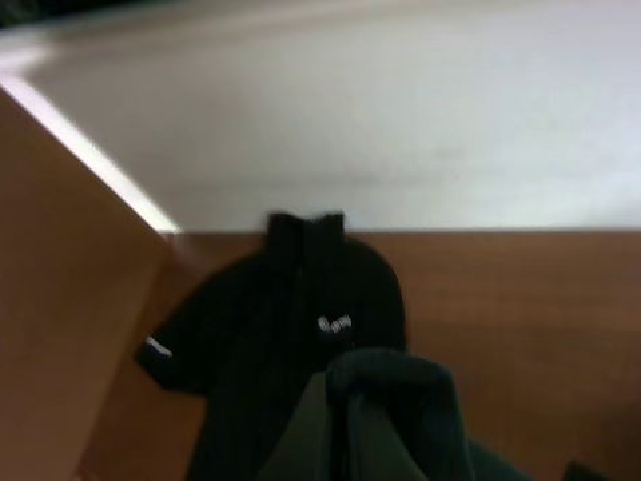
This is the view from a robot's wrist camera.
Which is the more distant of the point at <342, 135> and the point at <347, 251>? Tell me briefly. The point at <347, 251> is further.
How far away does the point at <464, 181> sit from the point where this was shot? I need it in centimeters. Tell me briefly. The point at <464, 181> sits about 57.2 centimeters away.
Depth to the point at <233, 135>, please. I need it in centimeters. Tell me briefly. Somewhere near 58.2 centimeters.
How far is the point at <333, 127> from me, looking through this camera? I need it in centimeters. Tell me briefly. Depth: 53.6 centimeters.
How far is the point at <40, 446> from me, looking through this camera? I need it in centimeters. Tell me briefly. The point at <40, 446> sits about 59.9 centimeters away.
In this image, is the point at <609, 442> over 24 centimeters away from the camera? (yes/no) yes
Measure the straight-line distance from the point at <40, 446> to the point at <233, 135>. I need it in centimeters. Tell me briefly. About 49.1 centimeters, straight-line.
